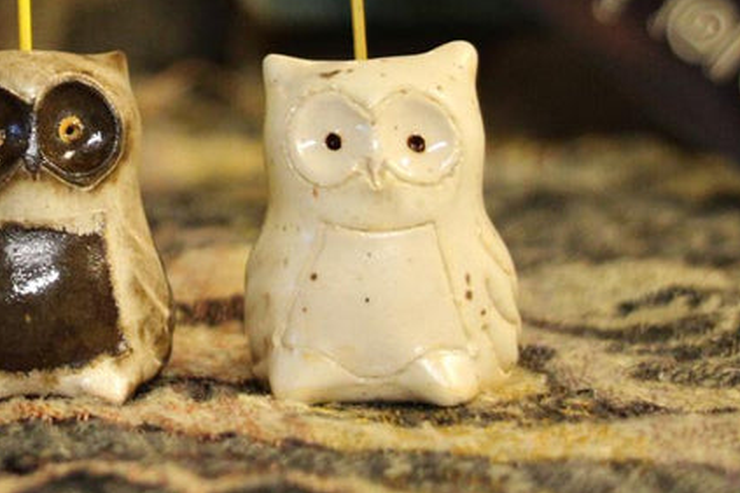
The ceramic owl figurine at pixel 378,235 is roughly 2.6 centimetres across.
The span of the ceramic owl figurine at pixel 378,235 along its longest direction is 3.6 centimetres.
